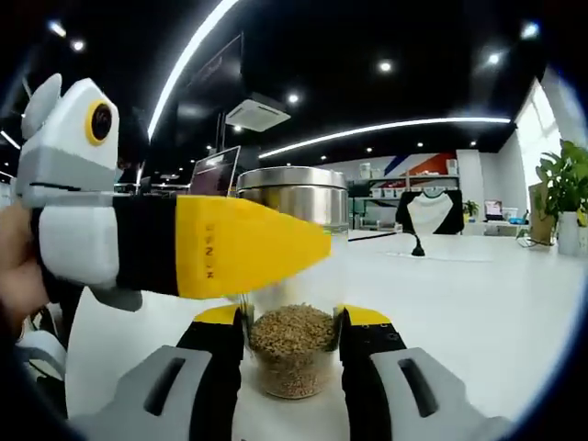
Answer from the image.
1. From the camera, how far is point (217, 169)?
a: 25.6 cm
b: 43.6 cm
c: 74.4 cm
c
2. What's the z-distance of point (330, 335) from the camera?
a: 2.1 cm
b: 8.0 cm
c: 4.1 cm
b
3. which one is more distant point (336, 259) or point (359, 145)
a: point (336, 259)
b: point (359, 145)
b
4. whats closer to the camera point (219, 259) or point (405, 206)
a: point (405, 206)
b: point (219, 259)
b
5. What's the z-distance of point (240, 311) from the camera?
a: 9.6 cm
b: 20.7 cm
a
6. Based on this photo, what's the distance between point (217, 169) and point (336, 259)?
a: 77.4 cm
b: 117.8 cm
a
